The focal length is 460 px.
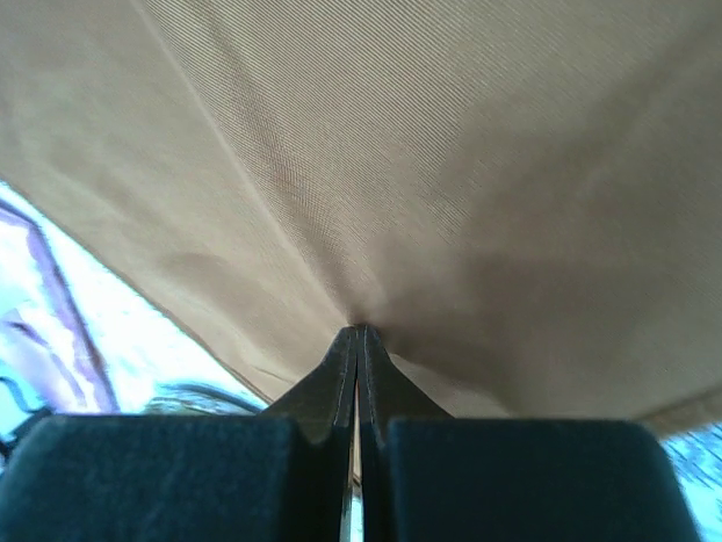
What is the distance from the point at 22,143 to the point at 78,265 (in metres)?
0.075

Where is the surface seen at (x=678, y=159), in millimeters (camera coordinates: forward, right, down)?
(77, 54, -19)

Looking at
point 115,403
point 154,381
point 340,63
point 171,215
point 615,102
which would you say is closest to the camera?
point 615,102

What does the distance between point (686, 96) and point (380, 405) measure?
72mm

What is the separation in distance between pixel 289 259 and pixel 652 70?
10.9cm

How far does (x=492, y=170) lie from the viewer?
0.096m

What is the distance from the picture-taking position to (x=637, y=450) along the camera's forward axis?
32 millimetres

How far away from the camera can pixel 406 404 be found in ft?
0.274

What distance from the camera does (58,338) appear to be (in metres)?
0.316

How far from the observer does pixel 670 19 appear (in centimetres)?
6.8

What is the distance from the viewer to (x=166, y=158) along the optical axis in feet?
0.507

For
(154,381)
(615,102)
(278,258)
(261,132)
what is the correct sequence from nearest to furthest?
(615,102) < (261,132) < (278,258) < (154,381)

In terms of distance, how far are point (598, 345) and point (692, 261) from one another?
3.0 cm

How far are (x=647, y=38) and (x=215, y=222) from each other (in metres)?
0.133

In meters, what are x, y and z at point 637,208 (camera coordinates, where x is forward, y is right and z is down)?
(0.086, 0.052, -0.012)

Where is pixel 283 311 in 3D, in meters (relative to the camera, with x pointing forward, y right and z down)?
(0.171, -0.029, 0.015)

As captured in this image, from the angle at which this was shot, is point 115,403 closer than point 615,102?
No

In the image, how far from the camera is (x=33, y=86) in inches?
6.68

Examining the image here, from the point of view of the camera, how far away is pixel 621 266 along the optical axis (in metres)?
0.094

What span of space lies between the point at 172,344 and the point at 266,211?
0.144 metres

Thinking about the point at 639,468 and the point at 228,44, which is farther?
the point at 228,44

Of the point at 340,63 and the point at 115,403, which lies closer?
the point at 340,63

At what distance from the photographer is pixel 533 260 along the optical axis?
10.4 centimetres
